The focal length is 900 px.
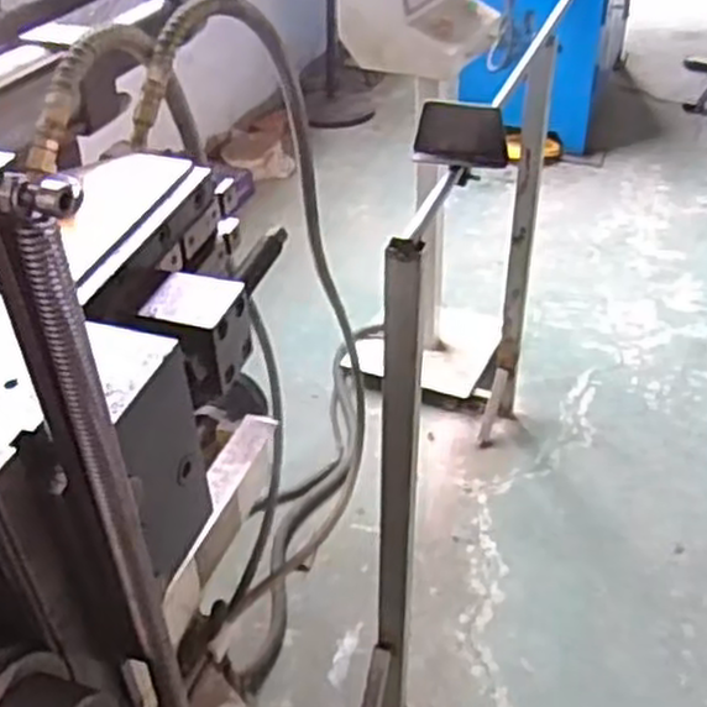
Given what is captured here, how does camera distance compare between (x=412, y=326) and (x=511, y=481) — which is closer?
(x=412, y=326)

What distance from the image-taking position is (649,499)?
7.132 feet

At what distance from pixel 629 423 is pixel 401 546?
1.19 metres

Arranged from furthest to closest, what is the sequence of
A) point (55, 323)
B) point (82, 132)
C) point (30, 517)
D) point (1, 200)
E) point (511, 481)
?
point (511, 481) → point (82, 132) → point (30, 517) → point (55, 323) → point (1, 200)

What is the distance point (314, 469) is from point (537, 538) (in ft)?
1.95

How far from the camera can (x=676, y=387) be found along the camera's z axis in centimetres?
250.6

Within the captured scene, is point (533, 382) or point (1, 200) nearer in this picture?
point (1, 200)

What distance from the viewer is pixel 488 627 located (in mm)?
1880

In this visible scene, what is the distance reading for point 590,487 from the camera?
2.19 meters

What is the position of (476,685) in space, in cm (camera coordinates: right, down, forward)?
(23.9, 64.3, 177.4)

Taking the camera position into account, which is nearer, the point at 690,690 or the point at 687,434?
the point at 690,690

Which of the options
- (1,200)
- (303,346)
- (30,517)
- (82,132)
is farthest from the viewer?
(303,346)

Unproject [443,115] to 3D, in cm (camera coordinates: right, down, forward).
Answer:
(12.8, -33.9, 127.0)

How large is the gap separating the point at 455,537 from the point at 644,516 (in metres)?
0.47

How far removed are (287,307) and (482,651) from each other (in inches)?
43.22

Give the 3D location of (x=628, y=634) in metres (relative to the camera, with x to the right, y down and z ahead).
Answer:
(0.568, 0.579, 1.879)

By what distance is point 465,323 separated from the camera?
104.31 inches

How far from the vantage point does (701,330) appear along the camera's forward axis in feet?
9.01

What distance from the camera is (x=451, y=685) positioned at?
1771mm

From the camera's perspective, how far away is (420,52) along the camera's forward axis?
1.97 m

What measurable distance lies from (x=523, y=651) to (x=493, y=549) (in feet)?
0.84

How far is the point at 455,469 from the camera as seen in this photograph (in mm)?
2230

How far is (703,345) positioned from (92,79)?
2.17 meters
